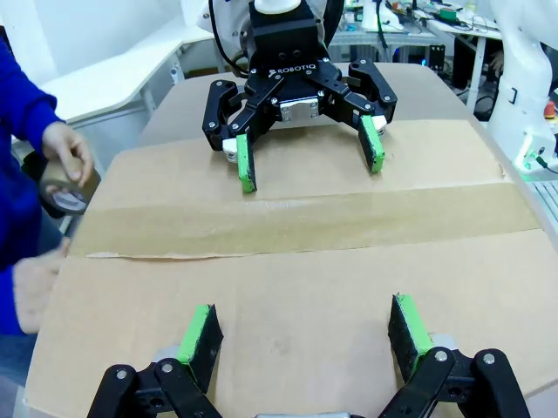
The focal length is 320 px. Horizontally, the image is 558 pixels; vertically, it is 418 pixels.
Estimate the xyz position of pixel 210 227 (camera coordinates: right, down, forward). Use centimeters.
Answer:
(-4.4, 0.9, 20.0)

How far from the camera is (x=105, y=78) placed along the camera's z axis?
0.862 metres

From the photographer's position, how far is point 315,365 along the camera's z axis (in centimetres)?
12.6

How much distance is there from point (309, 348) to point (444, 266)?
0.084 meters

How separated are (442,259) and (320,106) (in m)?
0.148

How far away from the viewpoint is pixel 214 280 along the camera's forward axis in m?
0.166

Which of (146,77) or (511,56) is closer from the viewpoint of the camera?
(511,56)

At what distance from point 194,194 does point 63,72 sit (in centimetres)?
165.7

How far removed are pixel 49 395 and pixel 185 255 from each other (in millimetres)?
119

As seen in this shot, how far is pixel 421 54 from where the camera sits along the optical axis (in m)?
1.658

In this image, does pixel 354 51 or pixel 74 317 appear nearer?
pixel 74 317

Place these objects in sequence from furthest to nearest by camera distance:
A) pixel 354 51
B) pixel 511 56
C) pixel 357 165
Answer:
pixel 354 51 → pixel 511 56 → pixel 357 165

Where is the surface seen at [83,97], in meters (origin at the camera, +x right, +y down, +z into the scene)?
(-0.587, -0.350, 0.776)

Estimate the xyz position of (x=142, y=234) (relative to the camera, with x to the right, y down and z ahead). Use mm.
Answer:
(-91, 14, 198)

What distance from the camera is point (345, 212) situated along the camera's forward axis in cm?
19.6

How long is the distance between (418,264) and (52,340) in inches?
8.41

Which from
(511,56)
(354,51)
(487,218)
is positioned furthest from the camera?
(354,51)

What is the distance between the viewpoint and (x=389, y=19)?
4.350 feet

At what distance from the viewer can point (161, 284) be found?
168 mm

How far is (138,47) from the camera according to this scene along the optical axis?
1.496 metres

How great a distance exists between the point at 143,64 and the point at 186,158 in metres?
0.846

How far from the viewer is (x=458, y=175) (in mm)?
209

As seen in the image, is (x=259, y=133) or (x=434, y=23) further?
(x=434, y=23)
